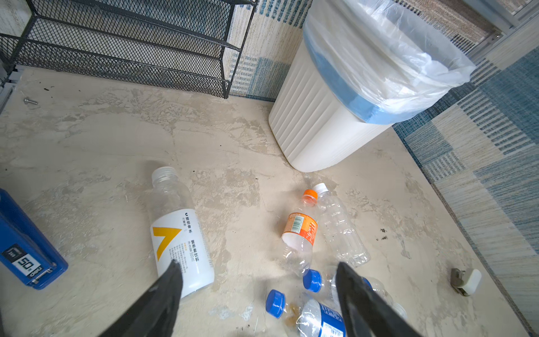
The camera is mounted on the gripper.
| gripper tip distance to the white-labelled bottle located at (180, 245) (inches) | 7 |
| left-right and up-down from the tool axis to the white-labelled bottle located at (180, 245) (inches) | left: 4, then down: 4 |
